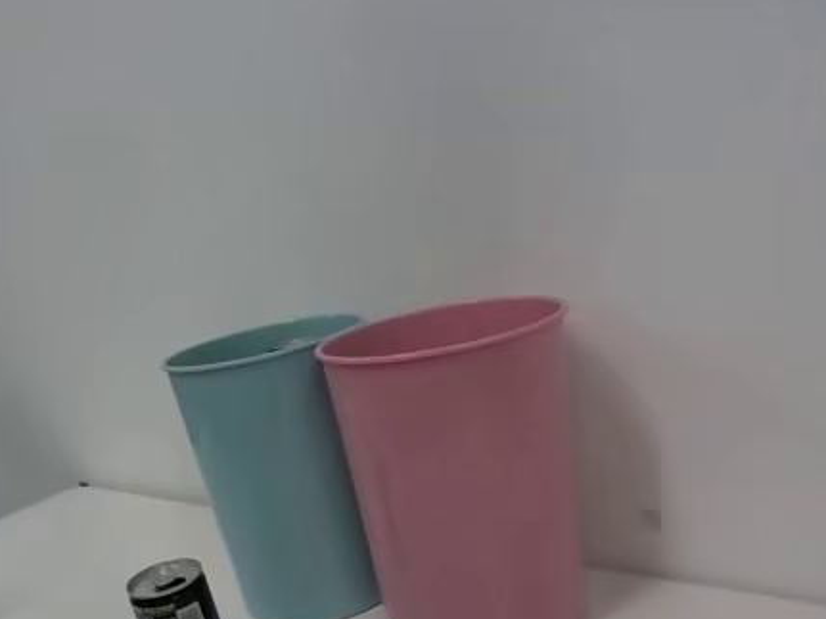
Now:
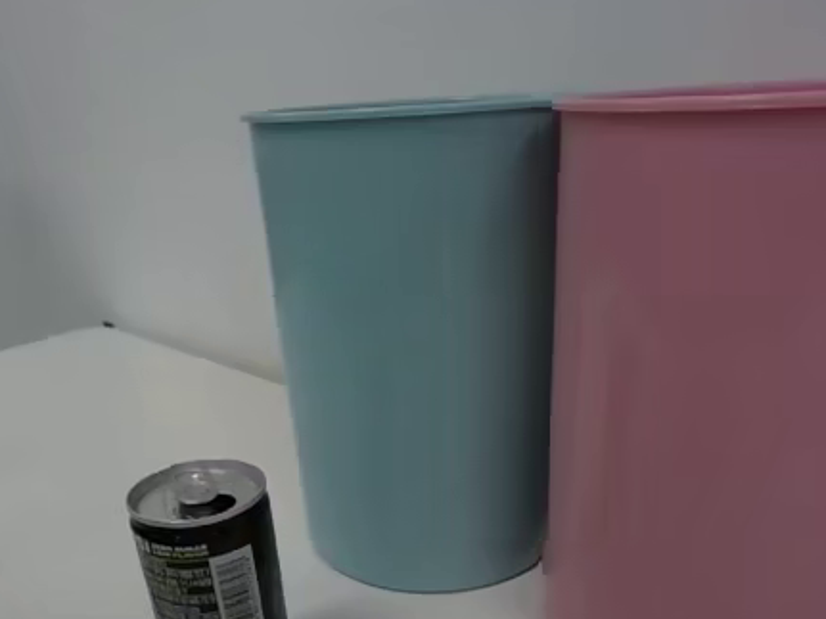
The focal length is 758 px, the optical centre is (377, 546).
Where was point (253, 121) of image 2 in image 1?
[170, 371]
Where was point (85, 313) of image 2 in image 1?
[62, 478]
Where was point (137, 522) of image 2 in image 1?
[133, 598]
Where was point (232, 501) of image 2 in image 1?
[184, 579]
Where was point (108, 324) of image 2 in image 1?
[83, 484]
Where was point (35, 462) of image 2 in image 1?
[50, 593]
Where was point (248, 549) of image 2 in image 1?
[196, 603]
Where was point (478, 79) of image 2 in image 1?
[306, 303]
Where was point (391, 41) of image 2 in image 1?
[252, 284]
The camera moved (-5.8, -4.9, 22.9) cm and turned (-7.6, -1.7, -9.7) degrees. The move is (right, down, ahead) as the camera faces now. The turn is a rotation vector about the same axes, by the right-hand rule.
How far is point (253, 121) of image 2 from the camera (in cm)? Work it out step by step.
In image 1: (170, 371)
Lens distortion: small
Corrected for the turn = (170, 371) rotated by (7.6, 1.7, 9.7) degrees = (228, 231)
Parallax in y = 231 − 121 = 110 px
Pixels from centre = 231 − 546 = -315 px
Depth = (focal length × move down − pixels from centre × move ahead) ÷ parallax = (758 × (-4.9) − (-315) × 22.9) ÷ 110 = (-3714.2 − (-7213.5)) ÷ 110 = 3499.3 ÷ 110 = 31.8 cm
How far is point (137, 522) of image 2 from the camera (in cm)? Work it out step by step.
In image 1: (133, 598)
Lens distortion: small
Corrected for the turn = (133, 598) rotated by (7.6, 1.7, 9.7) degrees = (160, 458)
Parallax in y = 458 − 522 = -64 px
Pixels from centre = 458 − 546 = -88 px
Depth = (focal length × move down − pixels from centre × move ahead) ÷ parallax = (758 × (-4.9) − (-88) × 22.9) ÷ (-64) = (-3714.2 − (-2015.2)) ÷ (-64) = -1699 ÷ (-64) = 26.5 cm
